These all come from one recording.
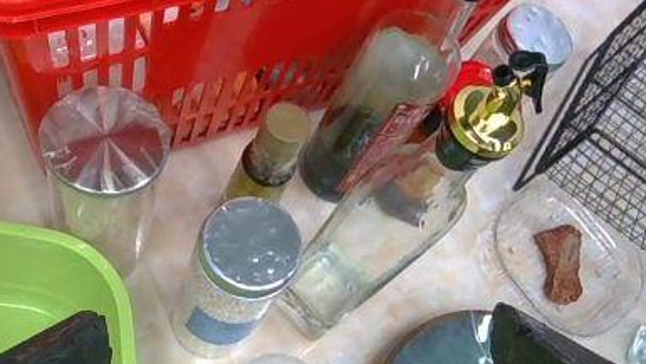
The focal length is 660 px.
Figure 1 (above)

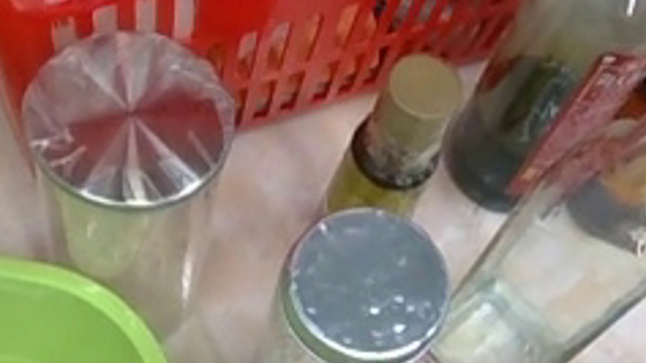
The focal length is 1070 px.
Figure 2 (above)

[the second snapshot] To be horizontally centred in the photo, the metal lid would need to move right.
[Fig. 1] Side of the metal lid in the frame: left.
